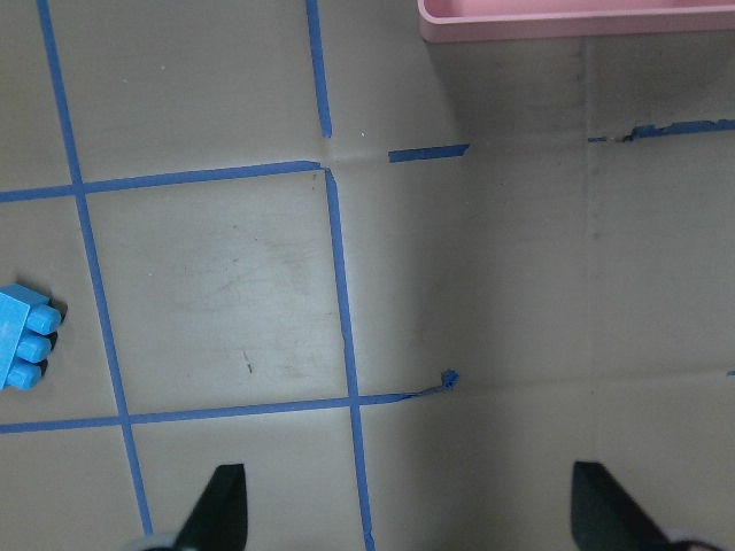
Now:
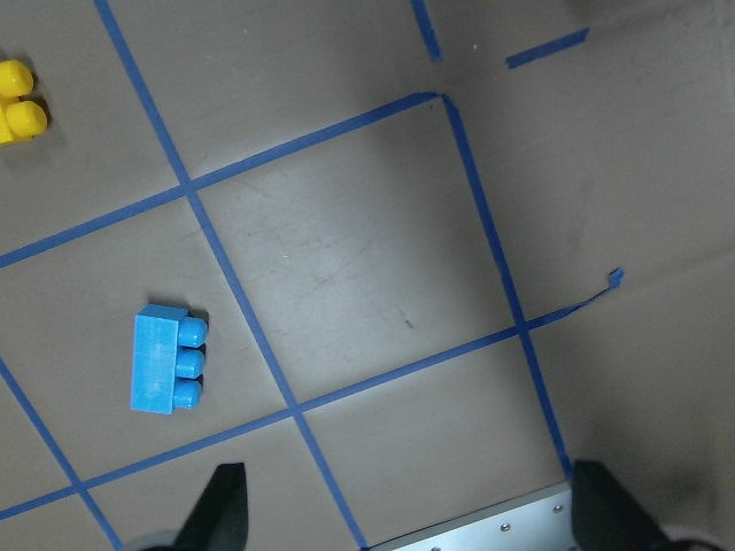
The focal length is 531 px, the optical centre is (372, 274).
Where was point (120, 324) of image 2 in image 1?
out of view
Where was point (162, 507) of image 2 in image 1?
out of view
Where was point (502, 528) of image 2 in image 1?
out of view
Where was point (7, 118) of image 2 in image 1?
out of view
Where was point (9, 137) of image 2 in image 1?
out of view
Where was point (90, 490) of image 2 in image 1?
out of view
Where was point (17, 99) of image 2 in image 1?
out of view
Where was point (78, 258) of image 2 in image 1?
out of view
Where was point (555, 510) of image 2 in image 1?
out of view
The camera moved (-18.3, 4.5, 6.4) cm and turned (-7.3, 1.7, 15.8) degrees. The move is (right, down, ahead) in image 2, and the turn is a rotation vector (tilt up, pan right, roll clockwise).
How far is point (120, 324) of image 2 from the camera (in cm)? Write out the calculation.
Same point in image 1: out of view, so can't triangulate
Depth by eye: about 46.7 cm
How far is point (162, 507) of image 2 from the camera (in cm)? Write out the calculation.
Same point in image 1: out of view, so can't triangulate
Depth by eye: about 53.2 cm
